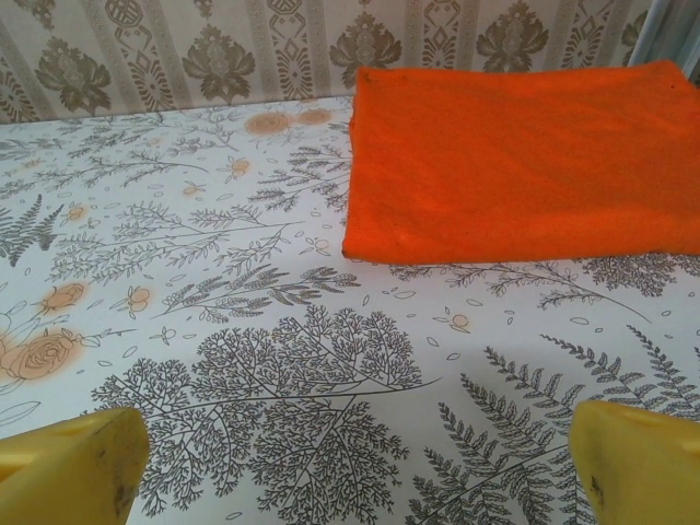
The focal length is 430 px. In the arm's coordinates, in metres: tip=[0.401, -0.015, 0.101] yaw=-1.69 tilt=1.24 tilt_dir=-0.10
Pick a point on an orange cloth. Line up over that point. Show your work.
Orange cloth: at (555, 164)
Going straight down, the gripper lands: below the picture
Gap right in the picture ≈ 0.127 m
Gap up in the picture ≈ 0.193 m
Picture right, in the arm's axes = (cos(yaw), sin(yaw)) = (cos(-1.69), sin(-1.69)) = (-0.119, -0.993)
Picture up, in the arm's axes = (-sin(yaw), cos(yaw)) = (0.993, -0.119)
Move = gap right × picture right + gap up × picture up = 0.127 × (-0.119, -0.993) + 0.193 × (0.993, -0.119) = (0.177, -0.149) m
Target = tip + move = (0.401, -0.015) + (0.177, -0.149) = (0.578, -0.164) m
Length of the move = √(0.177² + (-0.149)²) = 0.231 m
Already lined up (within 0.02 m)? 0.231 ≥ 0.02, so no
